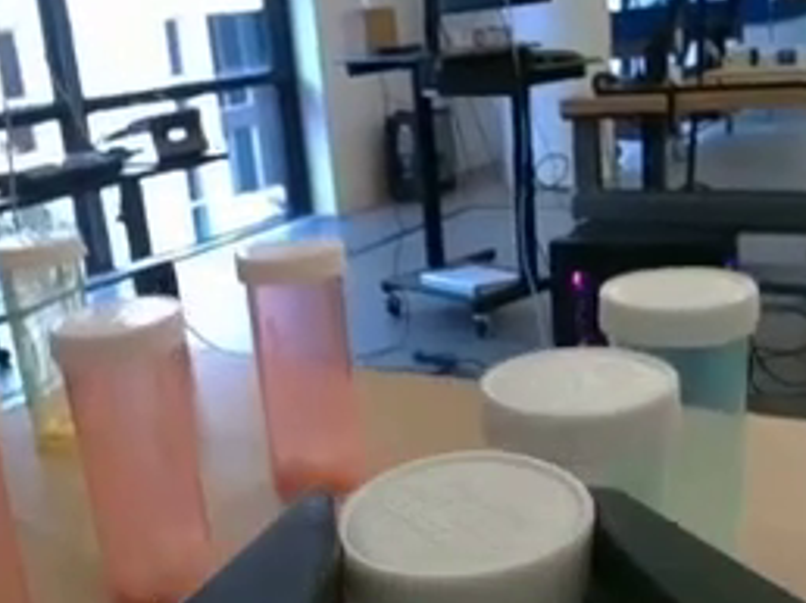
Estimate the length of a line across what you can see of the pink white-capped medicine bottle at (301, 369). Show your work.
Physical span ~ 2.3 cm
Endpoints: (257, 374), (351, 365)
Span in pixels = sqrt((351 - 257)**2 + (374 - 365)**2) = 94 px
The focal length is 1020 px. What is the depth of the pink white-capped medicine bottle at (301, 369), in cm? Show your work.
Depth = focal length * physical span / span in pixels = 1020 * 2.3 / 94 = 25.0 cm
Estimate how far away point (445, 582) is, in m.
0.092
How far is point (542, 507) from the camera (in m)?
0.099
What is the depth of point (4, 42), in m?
4.024
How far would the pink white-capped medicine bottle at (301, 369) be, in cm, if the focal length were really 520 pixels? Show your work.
Depth = focal length * physical span / span in pixels = 520 * 2.3 / 94 = 12.7 cm
